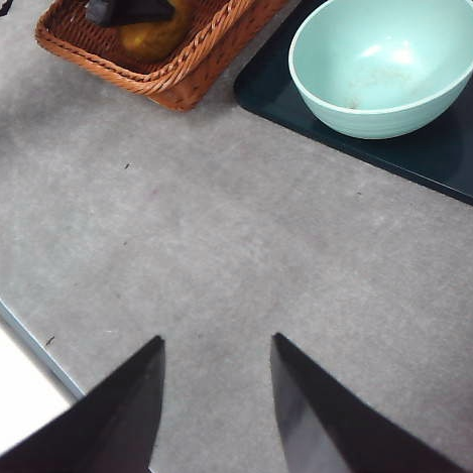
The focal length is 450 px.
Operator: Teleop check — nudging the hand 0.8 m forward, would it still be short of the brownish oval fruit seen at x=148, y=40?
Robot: no
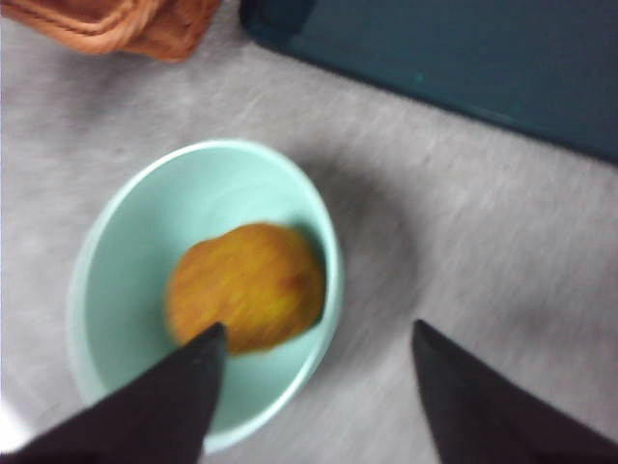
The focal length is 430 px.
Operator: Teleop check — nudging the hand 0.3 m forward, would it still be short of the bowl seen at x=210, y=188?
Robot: no
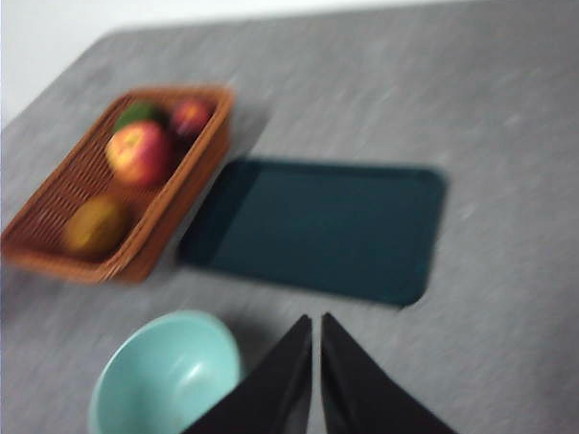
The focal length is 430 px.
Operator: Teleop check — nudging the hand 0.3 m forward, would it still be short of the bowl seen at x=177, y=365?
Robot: no
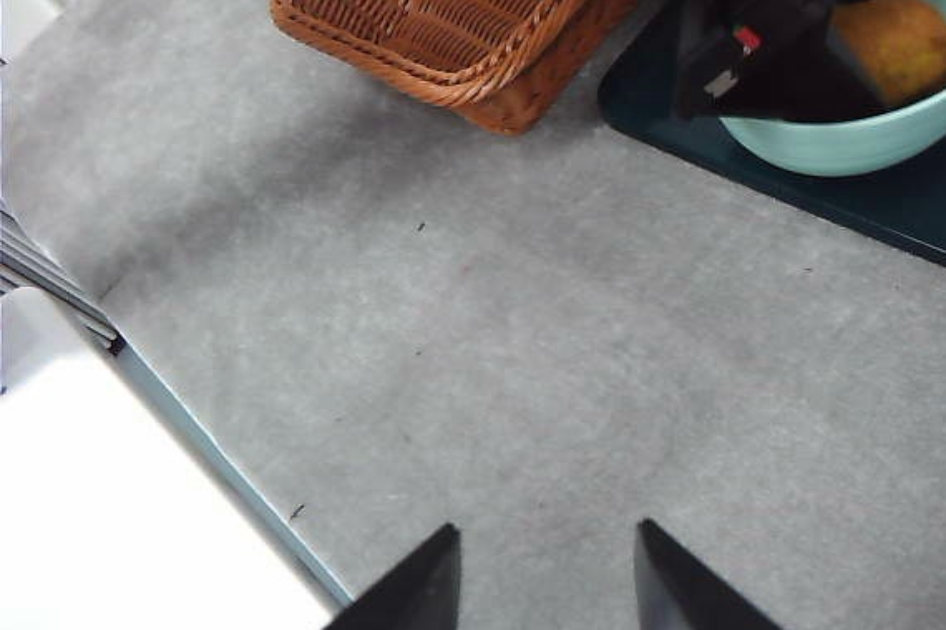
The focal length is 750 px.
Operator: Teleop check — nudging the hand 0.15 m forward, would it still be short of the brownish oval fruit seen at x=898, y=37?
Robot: yes
